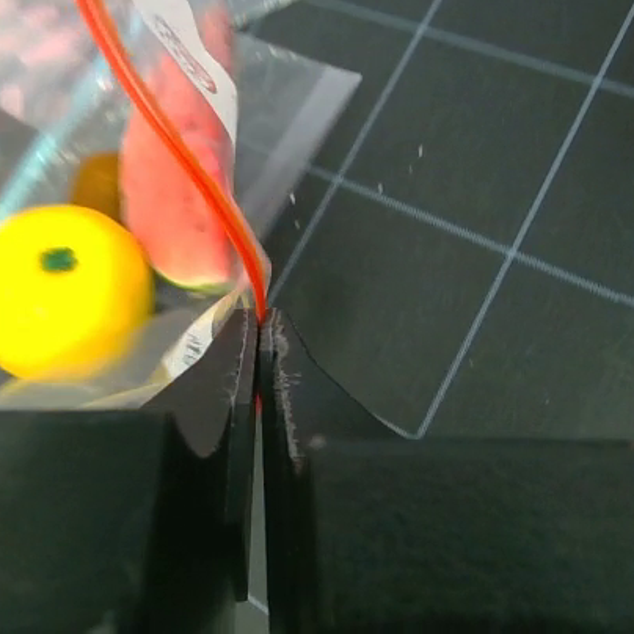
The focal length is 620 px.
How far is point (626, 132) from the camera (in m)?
0.32
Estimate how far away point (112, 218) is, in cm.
28.9
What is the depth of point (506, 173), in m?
0.33
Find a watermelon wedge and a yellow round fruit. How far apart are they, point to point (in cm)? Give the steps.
Watermelon wedge: at (179, 233), depth ≈ 27.1 cm
Yellow round fruit: at (60, 284), depth ≈ 26.2 cm
Gap in the image plane ≈ 5.5 cm
Depth gap = 27.1 − 26.2 = 0.9 cm
Total distance = √(gap in the image plane² + depth gap²) = √(5.5² + 0.9²) = 5.6 cm
